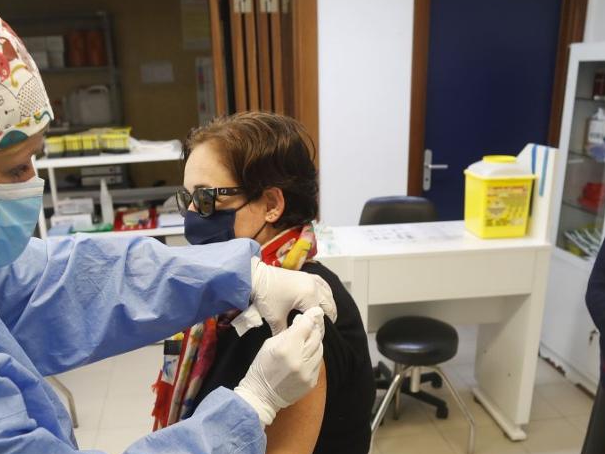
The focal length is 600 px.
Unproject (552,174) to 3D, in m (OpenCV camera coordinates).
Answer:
(0.97, -0.20, 2.44)

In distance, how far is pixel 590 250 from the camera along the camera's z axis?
315 centimetres

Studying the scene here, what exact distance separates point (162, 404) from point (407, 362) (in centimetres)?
145

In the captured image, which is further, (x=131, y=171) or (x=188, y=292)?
(x=131, y=171)

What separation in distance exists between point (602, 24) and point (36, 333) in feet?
11.6

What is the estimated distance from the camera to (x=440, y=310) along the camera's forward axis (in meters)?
2.81

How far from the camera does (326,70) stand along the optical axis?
332 centimetres

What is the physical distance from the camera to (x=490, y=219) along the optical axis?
99.8 inches

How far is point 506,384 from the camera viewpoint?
9.15 feet

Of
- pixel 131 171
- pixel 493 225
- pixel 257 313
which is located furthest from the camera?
pixel 131 171

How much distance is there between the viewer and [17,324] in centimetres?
98

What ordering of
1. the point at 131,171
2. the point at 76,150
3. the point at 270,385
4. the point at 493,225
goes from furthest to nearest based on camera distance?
the point at 131,171
the point at 76,150
the point at 493,225
the point at 270,385

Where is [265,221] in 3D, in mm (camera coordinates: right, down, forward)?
(-75, -8, 1199)

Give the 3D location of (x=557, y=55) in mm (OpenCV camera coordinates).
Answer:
(1483, -988, 3738)

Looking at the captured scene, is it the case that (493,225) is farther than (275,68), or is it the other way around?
(275,68)

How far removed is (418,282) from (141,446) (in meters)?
1.83

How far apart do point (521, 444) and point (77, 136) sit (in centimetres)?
267

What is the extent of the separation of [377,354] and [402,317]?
0.80 m

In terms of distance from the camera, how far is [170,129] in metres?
4.93

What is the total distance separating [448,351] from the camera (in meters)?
2.47

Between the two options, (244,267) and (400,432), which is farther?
(400,432)

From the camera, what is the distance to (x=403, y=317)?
8.88 feet

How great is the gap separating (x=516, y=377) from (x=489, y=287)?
49 centimetres
